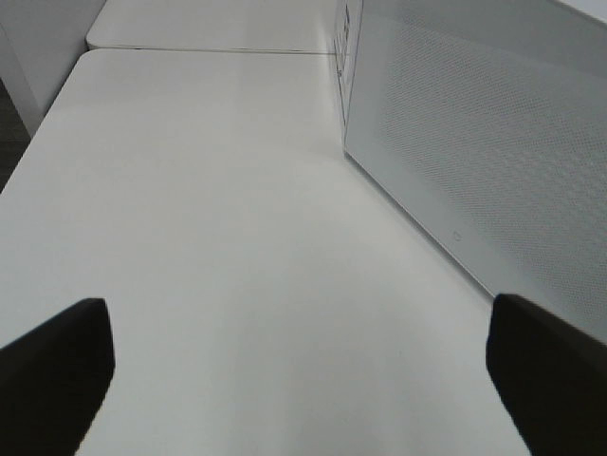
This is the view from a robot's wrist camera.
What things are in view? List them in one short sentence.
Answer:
In view are a white tabletop, a grey panel with a fine mesh-like texture, and two black gripper fingers.
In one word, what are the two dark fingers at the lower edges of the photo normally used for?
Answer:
Gripping
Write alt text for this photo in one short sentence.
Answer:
A bare, pale surface with a grey panel standing along its right side, seen between two dark gripper fingers.
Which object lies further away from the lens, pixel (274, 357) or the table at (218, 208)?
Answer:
table at (218, 208)
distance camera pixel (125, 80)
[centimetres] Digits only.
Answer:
56
